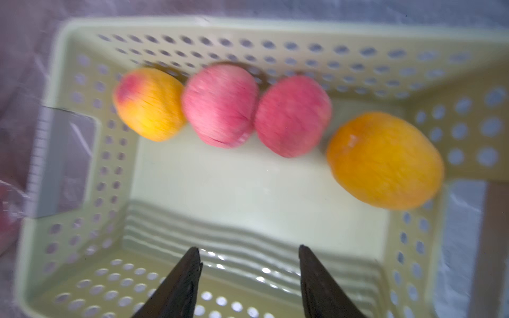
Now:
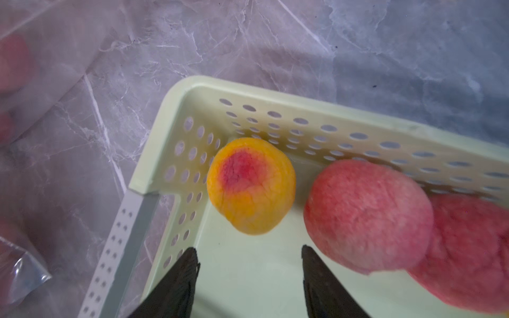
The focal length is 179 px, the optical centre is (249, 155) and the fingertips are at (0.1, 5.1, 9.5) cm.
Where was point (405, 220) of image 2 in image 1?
[220, 90]
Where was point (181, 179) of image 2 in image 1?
[93, 105]
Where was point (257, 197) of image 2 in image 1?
[137, 100]
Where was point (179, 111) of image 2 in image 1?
[67, 48]
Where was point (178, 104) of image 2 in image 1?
[64, 43]
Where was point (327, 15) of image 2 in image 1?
out of view
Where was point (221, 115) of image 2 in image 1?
[116, 54]
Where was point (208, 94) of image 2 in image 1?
[87, 33]
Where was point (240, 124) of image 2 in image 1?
[136, 60]
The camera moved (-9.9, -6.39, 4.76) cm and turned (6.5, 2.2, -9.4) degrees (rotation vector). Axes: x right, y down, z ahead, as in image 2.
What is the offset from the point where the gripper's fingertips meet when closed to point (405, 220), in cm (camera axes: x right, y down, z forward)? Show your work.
Match in image 1: (220, 90)
Lens distortion: small
Without the rotation = (220, 90) rotated by (-6.5, -2.2, 9.4) degrees = (223, 108)
Parallax in x = 223 - 405 = -182 px
Pixels from centre = 223 - 249 = -26 px
Depth = (focal length × move right - pixels from centre × move ahead) / parallax = (179 × (-9.9) - (-26) × 4.76) / (-182) = (-1772.1 - (-123.76)) / (-182) = -1648.34 / (-182) = 9.1 cm
Right of the camera ≈ 8.0 cm
Down from the camera ≈ 3.1 cm
From the fingertips = (right, down, depth) - fingertips = (8.0, 3.1, 9.1) - (0.1, 5.1, 9.5) = (7.9, -2.0, -0.4) cm
Between the fingers? no
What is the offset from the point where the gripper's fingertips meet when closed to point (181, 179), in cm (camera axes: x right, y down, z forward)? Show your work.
Match in image 1: (93, 105)
Lens distortion: small
Without the rotation = (93, 105) rotated by (-6.5, -2.2, 9.4) degrees = (95, 100)
Parallax in x = 95 - 181 = -86 px
Pixels from centre = 95 - 249 = -154 px
Depth = (focal length × move right - pixels from centre × move ahead) / parallax = (179 × (-9.9) - (-154) × 4.76) / (-86) = (-1772.1 - (-733.04)) / (-86) = -1039.06 / (-86) = 12.1 cm
Right of the camera = (x - centre x) × depth / focal length = (181 - 249) × 12.1 / 179 = -4.6 cm
Down from the camera = (y - centre y) × depth / focal length = (179 - 155) × 12.1 / 179 = 1.6 cm
From the fingertips = (right, down, depth) - fingertips = (-4.6, 1.6, 12.1) - (0.1, 5.1, 9.5) = (-4.7, -3.5, 2.6) cm
Between the fingers? no
